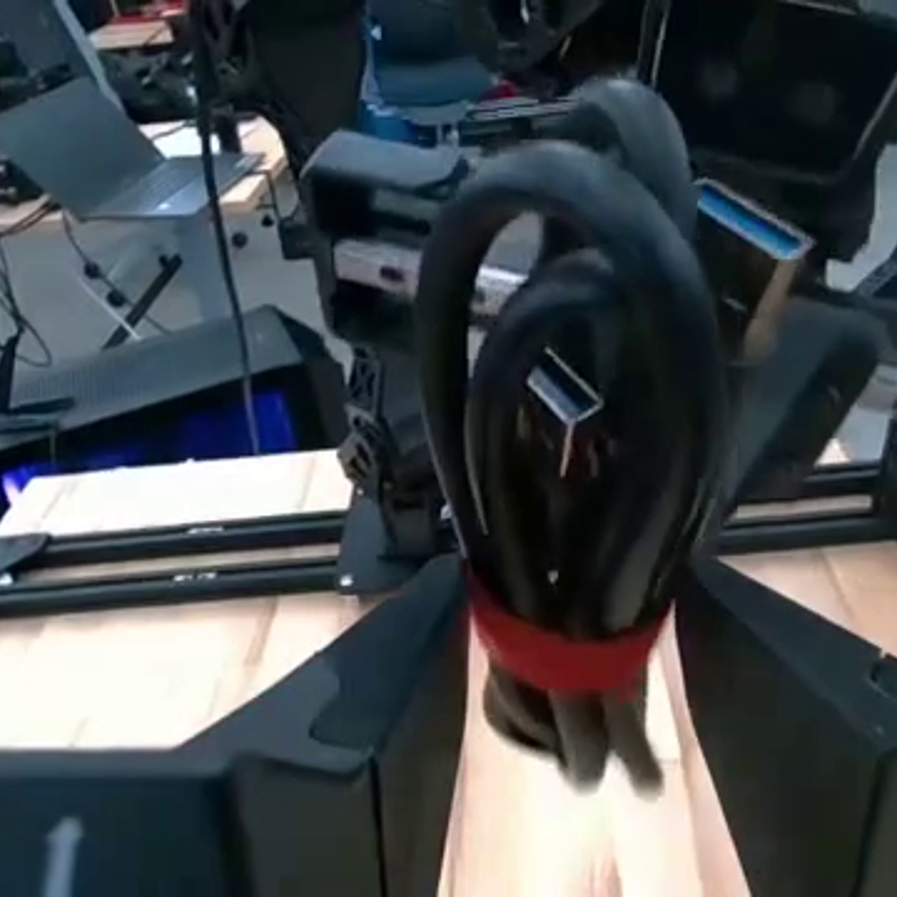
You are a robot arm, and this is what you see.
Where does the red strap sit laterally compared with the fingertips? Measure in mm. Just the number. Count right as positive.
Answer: -3
